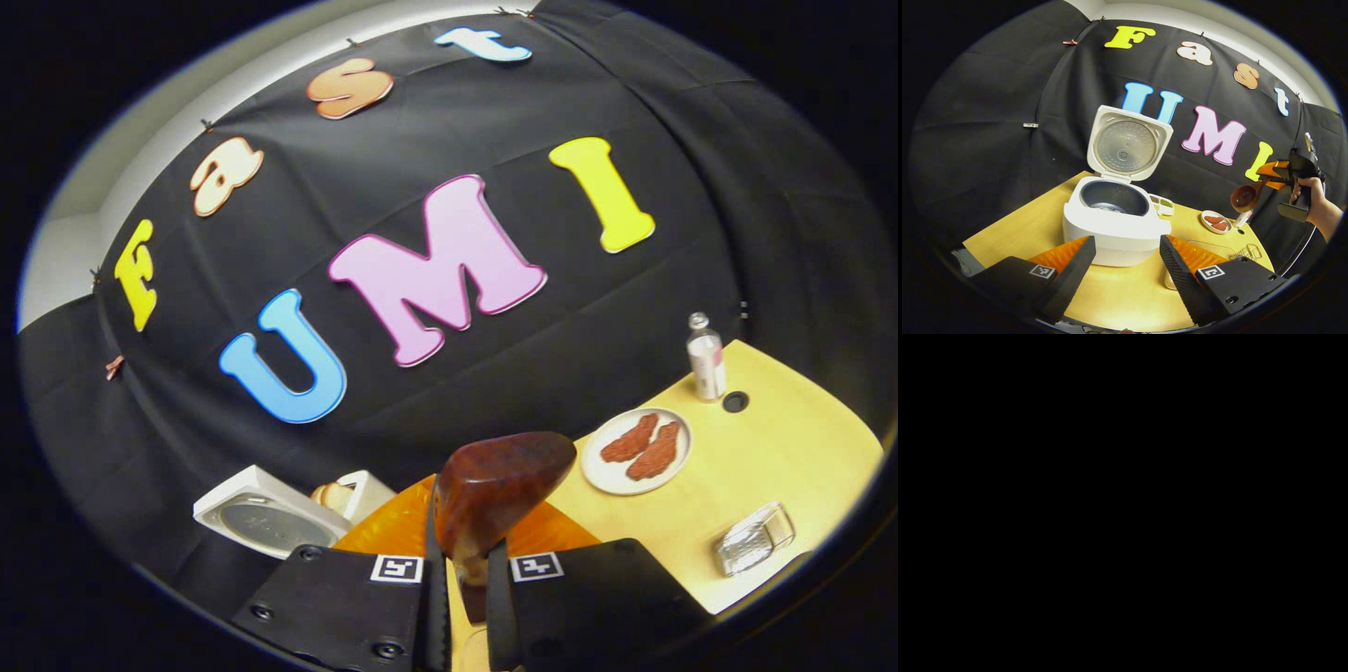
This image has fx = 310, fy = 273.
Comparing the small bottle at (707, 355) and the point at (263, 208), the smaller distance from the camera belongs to the small bottle at (707, 355).
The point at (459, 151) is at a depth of 53 centimeters.
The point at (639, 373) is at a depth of 63 centimeters.
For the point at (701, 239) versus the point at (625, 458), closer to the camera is the point at (625, 458).
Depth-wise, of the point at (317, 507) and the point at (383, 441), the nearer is the point at (317, 507).
